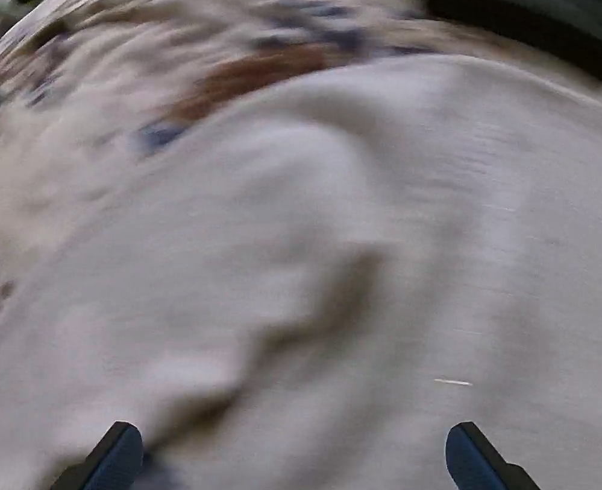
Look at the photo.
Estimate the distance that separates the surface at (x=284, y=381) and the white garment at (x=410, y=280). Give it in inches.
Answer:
2.6 in
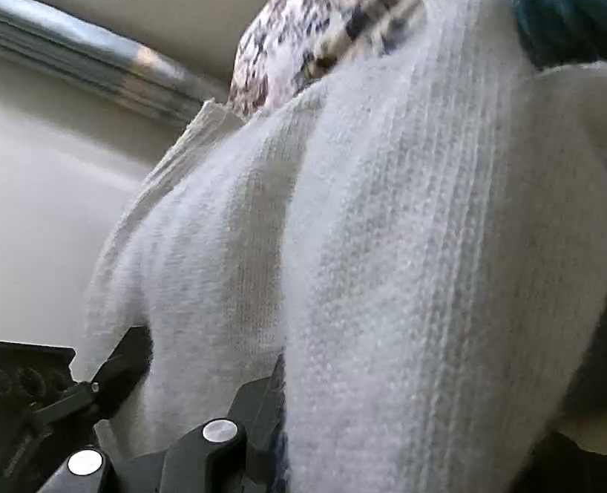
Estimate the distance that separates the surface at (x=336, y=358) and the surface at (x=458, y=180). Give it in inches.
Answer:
1.4 in
